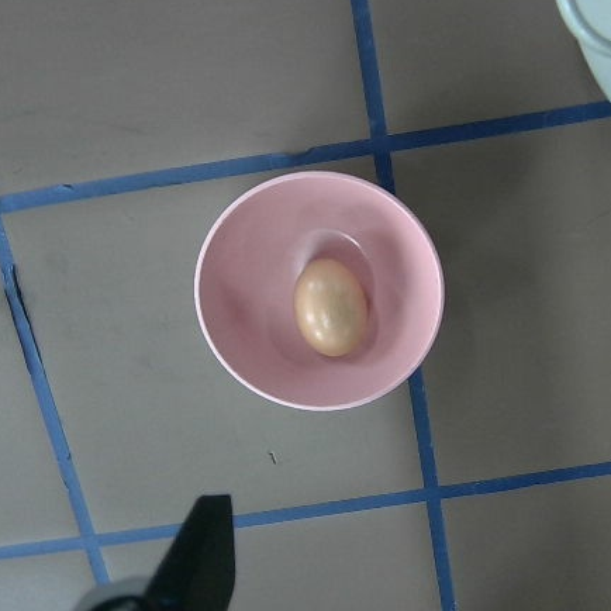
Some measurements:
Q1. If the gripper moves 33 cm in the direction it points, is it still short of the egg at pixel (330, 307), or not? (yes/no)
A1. No.

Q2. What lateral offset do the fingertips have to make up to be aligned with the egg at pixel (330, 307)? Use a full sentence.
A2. Centering the tool tip on the egg at pixel (330, 307) calls for a sideways translation of 4 cm to the left.

